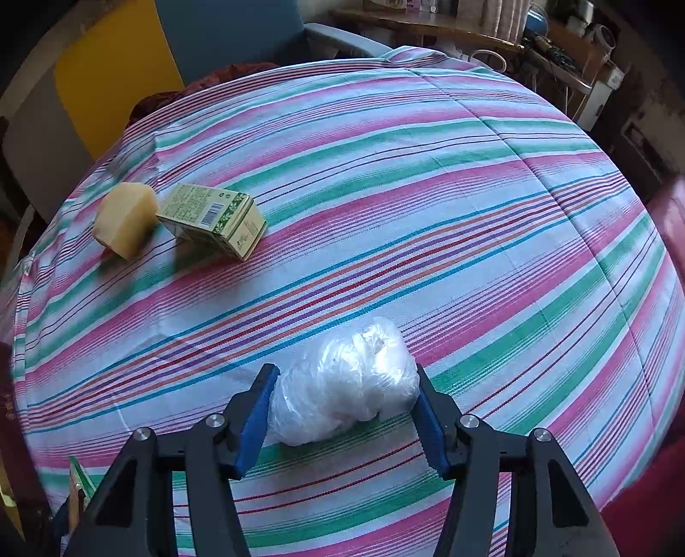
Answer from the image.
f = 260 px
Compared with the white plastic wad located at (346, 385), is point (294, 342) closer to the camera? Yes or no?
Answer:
No
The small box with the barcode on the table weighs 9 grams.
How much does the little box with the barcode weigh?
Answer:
The little box weighs 9 grams.
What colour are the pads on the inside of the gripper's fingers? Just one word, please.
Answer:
Blue
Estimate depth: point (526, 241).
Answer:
14 centimetres
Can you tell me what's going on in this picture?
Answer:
A gripper with two fingers is at a crumpled bundle of clear plastic on a table covered with a striped cloth, with a small box and a pale yellowish chunk lying further back.
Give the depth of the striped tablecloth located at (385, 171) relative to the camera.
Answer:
17 centimetres
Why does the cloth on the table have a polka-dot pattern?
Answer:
It doesn't; it's striped.
